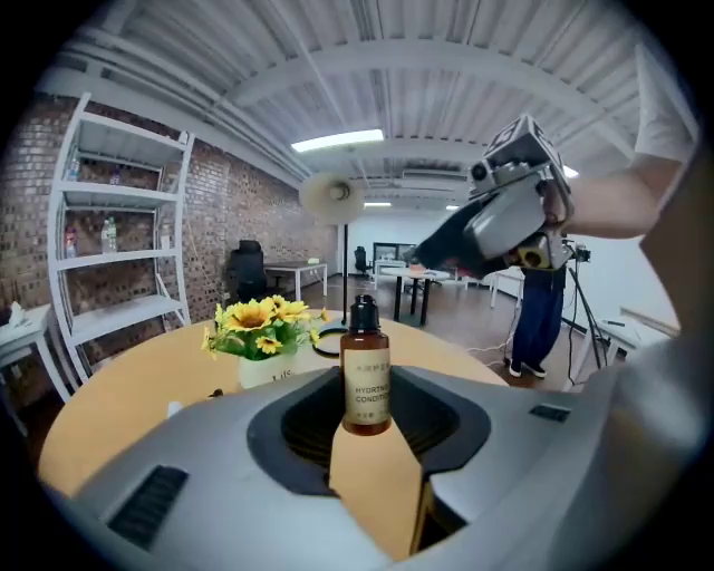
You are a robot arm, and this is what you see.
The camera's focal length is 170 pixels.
[request] What's the z-distance of the point at (417,268) from the camera?
[reply] Approximately 8.6 ft.
[request] What is the depth value of the point at (293,170)?
[reply] Approximately 9.0 ft.
[request] Depth of the point at (211,251) from the viewer?
[reply] Approximately 5.7 ft.
[request] How far away does the point at (484,389) sit from the point where this was shot?
[reply] Approximately 0.2 ft.
[request] how far between the point at (211,251) and the point at (485,338)
[reply] Approximately 12.5 ft.
